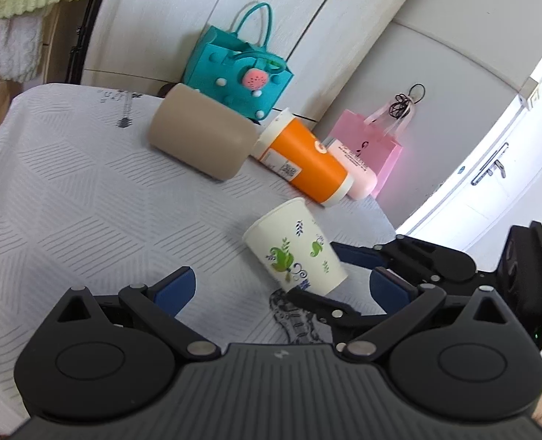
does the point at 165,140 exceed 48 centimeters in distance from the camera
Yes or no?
no
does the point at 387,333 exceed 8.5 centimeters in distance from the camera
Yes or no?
no
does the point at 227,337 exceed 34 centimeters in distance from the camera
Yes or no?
no
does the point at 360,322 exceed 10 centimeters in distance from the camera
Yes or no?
yes
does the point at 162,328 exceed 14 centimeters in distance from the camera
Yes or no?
no
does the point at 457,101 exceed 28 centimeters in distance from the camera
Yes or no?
yes
